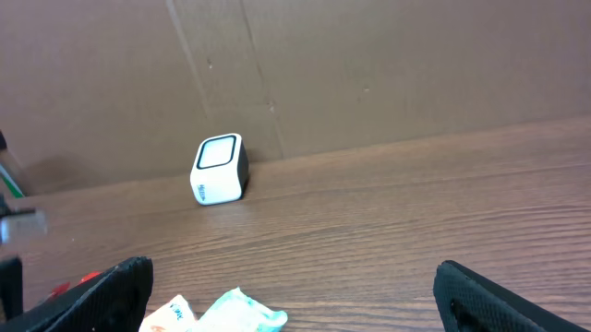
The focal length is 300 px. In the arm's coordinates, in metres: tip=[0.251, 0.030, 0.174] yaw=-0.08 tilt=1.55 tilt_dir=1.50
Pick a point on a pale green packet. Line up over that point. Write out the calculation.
Pale green packet: at (236, 314)
Where the gripper would land: below the picture
Offset right in the picture ≈ -0.092 m
Offset up in the picture ≈ 0.121 m
Picture right, in the arm's axes = (cos(yaw), sin(yaw)) = (cos(-0.08), sin(-0.08)) = (0.997, -0.080)
Picture up, in the arm's axes = (-sin(yaw), cos(yaw)) = (0.080, 0.997)
Move = offset right * picture right + offset up * picture up = -0.092 * (0.997, -0.080) + 0.121 * (0.080, 0.997) = (-0.082, 0.128) m
Goal = tip + move = (0.251, 0.030) + (-0.082, 0.128) = (0.169, 0.158) m
Distance to move = sqrt((-0.082)^2 + 0.128^2) = 0.152 m
Lined up before the move (within 0.02 m)? 0.152 >= 0.02, so no
